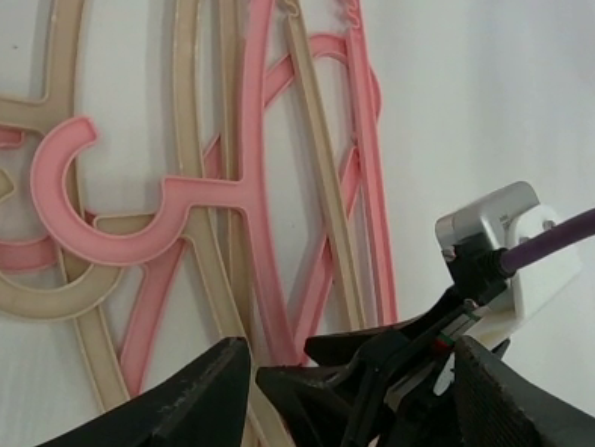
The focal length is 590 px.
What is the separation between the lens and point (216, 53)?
386mm

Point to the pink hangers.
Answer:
(367, 142)

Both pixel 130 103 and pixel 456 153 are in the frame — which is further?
pixel 456 153

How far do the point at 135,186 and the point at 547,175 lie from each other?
40.3 centimetres

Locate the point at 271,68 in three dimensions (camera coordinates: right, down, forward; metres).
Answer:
(-0.017, -0.103, 0.409)

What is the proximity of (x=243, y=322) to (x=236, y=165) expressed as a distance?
0.096m

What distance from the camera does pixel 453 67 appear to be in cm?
51.7

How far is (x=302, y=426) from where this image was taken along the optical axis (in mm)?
298

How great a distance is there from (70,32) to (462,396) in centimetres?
29.4

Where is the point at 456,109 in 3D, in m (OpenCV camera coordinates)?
(0.138, -0.098, 0.509)

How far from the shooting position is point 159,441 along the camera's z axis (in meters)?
0.083

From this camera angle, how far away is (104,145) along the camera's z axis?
34.0 centimetres

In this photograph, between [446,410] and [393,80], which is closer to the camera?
[446,410]

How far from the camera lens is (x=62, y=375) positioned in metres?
0.302

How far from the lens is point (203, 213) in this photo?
13.59 inches

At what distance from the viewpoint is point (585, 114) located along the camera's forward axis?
62.5cm

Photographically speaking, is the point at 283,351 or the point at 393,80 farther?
the point at 393,80

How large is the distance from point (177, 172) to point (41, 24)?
0.104 metres
